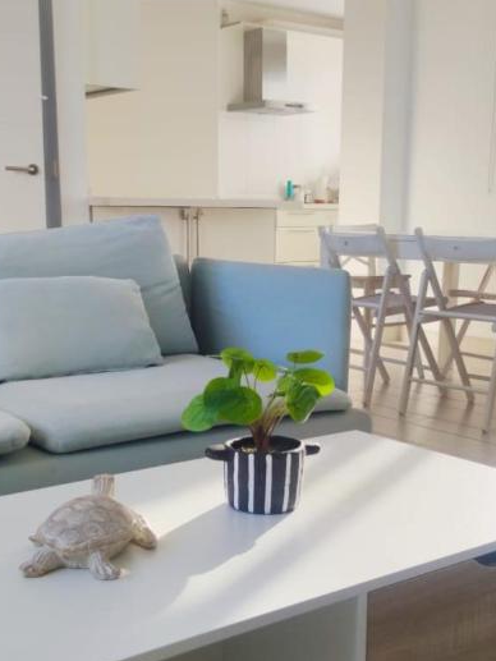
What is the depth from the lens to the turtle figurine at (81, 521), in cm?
114.6
